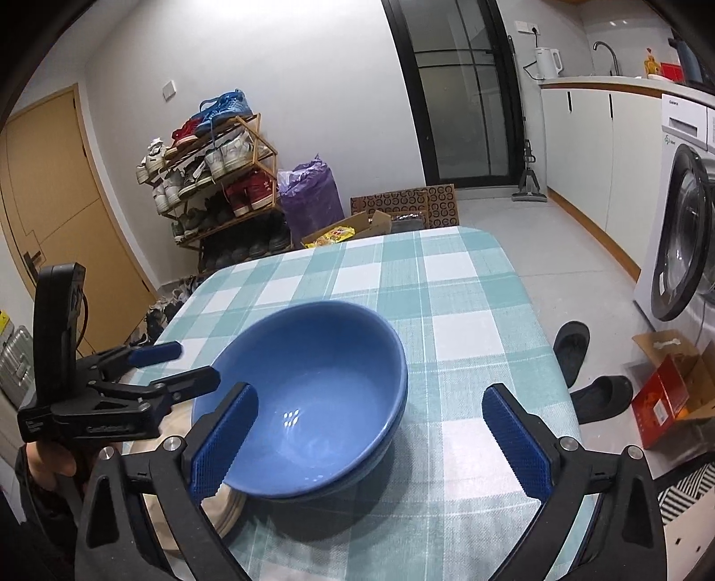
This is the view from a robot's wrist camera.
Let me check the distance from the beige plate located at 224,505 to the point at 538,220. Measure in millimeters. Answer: Somewhere around 2003 mm.
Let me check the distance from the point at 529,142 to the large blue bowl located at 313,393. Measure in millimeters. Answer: Somewhere around 2227 mm.
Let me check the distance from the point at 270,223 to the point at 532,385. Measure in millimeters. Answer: Somewhere around 1420 mm.
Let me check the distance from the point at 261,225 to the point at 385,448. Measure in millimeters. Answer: Somewhere around 1457 mm.
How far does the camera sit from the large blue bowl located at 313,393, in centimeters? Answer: 24.4 cm or so.
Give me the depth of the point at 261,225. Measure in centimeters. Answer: It's about 136.4 cm away.
